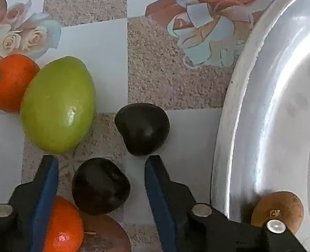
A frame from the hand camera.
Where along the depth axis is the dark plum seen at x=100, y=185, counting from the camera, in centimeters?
about 11.6 cm
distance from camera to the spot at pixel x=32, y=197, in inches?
about 3.2 in
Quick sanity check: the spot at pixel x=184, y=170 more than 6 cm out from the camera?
yep
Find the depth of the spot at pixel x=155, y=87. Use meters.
about 0.144 m
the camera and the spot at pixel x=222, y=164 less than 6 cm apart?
nope
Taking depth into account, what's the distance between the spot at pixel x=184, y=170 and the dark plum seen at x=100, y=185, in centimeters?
about 4.4 cm
